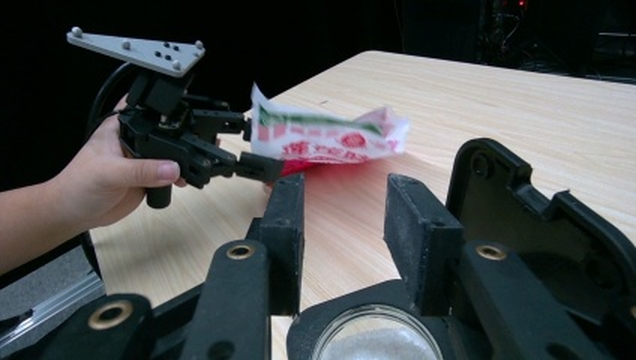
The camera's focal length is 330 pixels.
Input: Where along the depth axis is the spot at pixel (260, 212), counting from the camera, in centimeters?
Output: 36.1 centimeters
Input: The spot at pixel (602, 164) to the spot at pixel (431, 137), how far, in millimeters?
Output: 165 millimeters
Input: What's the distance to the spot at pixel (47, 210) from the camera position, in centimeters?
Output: 27.2 centimeters
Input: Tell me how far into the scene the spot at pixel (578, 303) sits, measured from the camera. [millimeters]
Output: 86 millimeters
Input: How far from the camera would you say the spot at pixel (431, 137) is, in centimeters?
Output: 40.2 centimeters
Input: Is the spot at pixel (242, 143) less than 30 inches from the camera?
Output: yep
